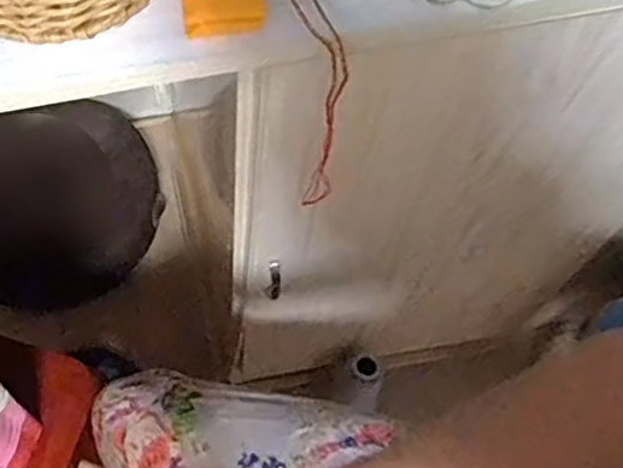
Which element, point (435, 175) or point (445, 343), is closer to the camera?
point (435, 175)

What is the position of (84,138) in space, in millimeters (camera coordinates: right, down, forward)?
(-377, -160, 1124)

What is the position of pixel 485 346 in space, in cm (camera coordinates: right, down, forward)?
(24.6, 16.6, 111.4)

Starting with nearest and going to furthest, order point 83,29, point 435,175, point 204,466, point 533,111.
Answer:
point 83,29, point 204,466, point 533,111, point 435,175

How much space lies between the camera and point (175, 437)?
0.56 meters

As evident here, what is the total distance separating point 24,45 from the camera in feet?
1.33

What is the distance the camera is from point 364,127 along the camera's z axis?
549mm

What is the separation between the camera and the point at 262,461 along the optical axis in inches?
21.34

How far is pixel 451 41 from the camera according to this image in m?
0.48

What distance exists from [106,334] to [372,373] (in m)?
0.45

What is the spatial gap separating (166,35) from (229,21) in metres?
0.04

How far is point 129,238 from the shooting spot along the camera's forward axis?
1.15 meters

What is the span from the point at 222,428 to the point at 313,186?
0.667ft

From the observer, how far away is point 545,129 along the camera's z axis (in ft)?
2.05

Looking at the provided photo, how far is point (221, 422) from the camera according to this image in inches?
22.01

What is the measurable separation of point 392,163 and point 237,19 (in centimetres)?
22.9

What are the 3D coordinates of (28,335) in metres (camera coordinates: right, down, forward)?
(-0.485, 0.175, 1.147)

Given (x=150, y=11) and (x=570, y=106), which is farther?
(x=570, y=106)

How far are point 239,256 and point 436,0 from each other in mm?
355

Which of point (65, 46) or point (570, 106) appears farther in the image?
point (570, 106)

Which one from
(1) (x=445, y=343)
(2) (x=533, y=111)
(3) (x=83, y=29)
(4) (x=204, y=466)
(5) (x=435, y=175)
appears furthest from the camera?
(1) (x=445, y=343)

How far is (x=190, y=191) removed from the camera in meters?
1.35

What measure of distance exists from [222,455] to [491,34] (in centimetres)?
35.6
